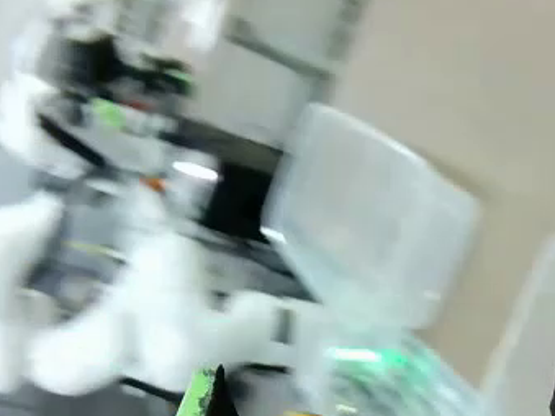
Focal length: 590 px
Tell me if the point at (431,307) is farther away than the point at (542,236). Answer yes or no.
yes

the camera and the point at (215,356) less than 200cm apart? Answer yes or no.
yes

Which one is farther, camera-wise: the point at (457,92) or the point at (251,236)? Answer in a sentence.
When the point at (457,92) and the point at (251,236) are compared by camera distance, the farther is the point at (251,236).

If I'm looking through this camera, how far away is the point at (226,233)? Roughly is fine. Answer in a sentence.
Looking through the camera, the point at (226,233) is about 206cm away.

